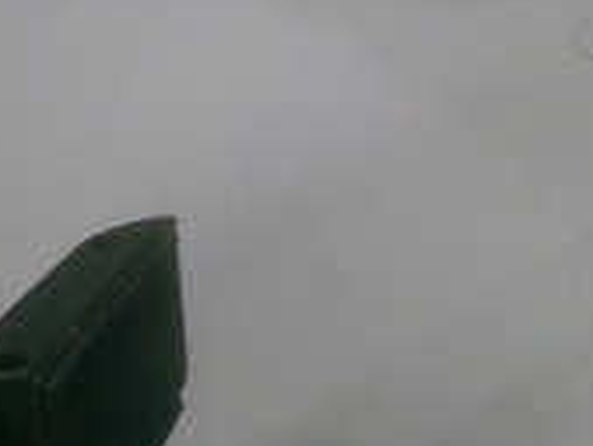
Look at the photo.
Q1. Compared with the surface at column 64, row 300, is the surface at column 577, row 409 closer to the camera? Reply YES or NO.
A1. NO.

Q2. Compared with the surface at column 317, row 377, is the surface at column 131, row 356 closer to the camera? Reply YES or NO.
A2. YES.

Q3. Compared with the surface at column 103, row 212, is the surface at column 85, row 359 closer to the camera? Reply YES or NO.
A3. YES.

